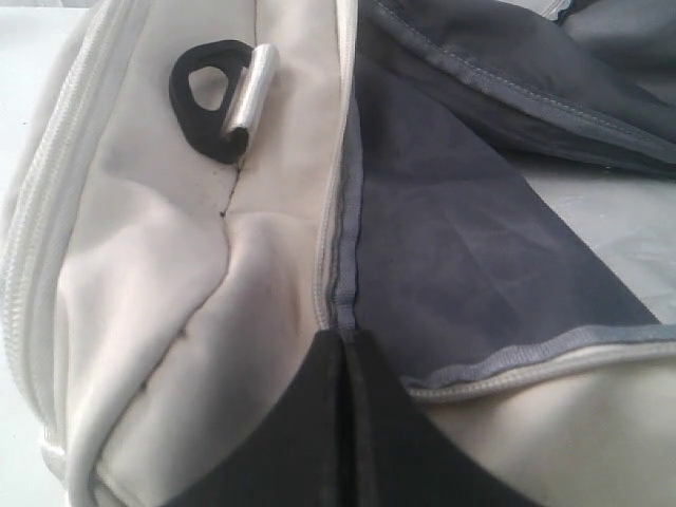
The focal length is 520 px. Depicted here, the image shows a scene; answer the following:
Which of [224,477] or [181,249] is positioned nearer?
[224,477]

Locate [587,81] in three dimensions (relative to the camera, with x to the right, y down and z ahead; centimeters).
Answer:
(12.7, -7.5, 26.7)

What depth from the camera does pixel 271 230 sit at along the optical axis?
0.528ft

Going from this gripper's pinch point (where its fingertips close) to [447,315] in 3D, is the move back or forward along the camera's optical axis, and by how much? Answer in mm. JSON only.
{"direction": "forward", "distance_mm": 52}

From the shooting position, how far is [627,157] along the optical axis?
10.69 inches

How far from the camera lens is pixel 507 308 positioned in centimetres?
17.2

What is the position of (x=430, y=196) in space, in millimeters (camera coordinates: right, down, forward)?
(36, -13, 201)

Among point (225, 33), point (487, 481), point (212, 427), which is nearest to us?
point (487, 481)

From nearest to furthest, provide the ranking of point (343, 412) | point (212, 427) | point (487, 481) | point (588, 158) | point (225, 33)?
point (487, 481)
point (343, 412)
point (212, 427)
point (225, 33)
point (588, 158)

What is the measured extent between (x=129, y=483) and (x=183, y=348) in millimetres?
29

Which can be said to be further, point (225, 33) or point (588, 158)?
point (588, 158)

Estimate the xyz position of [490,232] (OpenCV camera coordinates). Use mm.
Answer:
(56, 1, 191)

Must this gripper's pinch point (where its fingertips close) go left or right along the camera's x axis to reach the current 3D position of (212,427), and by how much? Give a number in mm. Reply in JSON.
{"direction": "left", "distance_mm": 29}

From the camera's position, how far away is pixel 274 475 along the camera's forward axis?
0.215ft

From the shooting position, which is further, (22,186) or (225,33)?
(225,33)

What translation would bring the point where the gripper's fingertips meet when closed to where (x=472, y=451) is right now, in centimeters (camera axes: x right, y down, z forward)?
(3.6, 3.0, 2.6)

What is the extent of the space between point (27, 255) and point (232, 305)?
4.8 cm

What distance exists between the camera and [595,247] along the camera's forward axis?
242mm

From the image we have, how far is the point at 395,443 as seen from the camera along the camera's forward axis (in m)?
0.073

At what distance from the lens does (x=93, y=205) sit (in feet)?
0.442

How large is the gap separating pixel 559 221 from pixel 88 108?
160 mm

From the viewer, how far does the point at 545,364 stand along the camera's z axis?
152mm

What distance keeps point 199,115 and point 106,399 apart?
9.3cm

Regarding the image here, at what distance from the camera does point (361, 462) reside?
0.069 m

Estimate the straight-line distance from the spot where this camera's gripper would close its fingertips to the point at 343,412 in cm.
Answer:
3.0

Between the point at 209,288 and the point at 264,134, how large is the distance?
7.2 cm

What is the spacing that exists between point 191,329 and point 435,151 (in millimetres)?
130
